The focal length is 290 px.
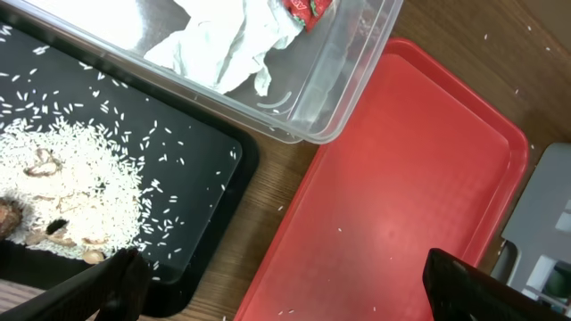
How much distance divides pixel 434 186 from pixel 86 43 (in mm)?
410

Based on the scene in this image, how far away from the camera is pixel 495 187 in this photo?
1.354ft

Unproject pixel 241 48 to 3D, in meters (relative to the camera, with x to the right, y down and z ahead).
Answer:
(-0.040, -0.101, 0.259)

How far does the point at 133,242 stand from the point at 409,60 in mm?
355

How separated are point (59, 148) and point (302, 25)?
245 mm

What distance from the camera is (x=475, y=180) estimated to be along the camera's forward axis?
15.71 inches

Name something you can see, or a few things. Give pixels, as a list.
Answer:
- clear tub [343,85]

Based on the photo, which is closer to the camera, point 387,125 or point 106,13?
point 106,13

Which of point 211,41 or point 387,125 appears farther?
point 387,125

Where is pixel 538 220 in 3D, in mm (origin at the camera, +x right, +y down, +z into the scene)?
(358, 84, 407)

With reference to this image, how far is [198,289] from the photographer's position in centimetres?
30.4

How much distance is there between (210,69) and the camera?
0.24m

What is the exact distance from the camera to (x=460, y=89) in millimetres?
354

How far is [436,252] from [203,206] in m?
0.24

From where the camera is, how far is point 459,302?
0.253ft

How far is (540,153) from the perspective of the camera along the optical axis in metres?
0.43

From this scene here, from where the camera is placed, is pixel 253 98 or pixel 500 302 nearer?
pixel 500 302

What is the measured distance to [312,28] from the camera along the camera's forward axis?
11.60 inches
